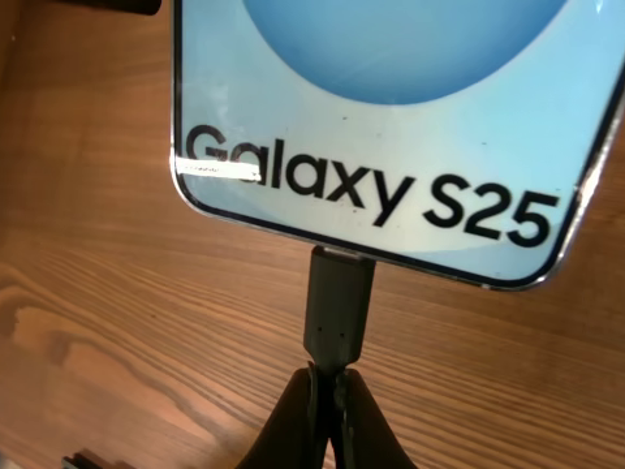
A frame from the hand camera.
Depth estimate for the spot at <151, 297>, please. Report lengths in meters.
roughly 0.494 meters
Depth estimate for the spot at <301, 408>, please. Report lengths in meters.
roughly 0.073 meters
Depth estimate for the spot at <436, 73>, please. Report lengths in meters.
roughly 0.061 meters
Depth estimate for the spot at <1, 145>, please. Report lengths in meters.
roughly 0.698 meters
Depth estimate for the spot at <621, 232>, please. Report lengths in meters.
roughly 0.292 meters
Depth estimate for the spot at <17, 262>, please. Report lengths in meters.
roughly 0.629 meters
